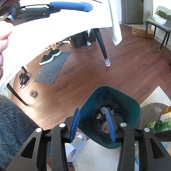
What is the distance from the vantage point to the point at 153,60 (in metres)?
0.696

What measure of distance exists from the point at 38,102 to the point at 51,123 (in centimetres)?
29.3

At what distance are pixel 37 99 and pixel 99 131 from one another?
72.0 centimetres

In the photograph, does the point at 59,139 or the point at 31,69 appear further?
the point at 31,69

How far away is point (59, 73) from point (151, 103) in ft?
3.049

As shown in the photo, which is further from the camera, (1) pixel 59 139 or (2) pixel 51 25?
(2) pixel 51 25

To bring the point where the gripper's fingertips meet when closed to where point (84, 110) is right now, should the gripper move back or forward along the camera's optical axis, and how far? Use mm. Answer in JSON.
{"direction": "forward", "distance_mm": 216}

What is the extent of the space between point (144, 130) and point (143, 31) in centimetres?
175.4

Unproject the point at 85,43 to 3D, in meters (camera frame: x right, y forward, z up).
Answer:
(-0.006, 1.083, 0.625)

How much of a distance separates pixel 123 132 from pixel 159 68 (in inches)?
39.49

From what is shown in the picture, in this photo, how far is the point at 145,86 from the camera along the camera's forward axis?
568 mm

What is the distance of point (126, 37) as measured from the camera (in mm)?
1063

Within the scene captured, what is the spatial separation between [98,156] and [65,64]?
0.987 m

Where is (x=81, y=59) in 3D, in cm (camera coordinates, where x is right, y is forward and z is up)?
(-4.7, 93.9, 31.7)

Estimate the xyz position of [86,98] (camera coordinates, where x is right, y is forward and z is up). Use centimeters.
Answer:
(0.8, 65.2, -10.4)

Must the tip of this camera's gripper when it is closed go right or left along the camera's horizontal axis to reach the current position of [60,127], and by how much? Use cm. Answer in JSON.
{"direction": "left", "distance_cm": 3.9}

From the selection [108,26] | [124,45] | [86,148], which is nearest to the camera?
[108,26]

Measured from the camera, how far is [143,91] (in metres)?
0.551

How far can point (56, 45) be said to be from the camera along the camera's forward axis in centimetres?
123.9

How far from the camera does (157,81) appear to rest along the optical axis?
21.79 inches

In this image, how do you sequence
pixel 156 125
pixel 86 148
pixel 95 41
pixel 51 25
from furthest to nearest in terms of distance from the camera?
pixel 95 41, pixel 86 148, pixel 51 25, pixel 156 125

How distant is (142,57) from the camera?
2.470ft

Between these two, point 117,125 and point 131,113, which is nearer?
point 117,125

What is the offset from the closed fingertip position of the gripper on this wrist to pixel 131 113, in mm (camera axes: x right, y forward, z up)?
(208, 199, -94)

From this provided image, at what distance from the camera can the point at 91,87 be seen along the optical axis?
0.693m

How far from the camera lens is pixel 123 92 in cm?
59.9

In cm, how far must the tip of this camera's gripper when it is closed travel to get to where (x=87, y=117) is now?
31.6
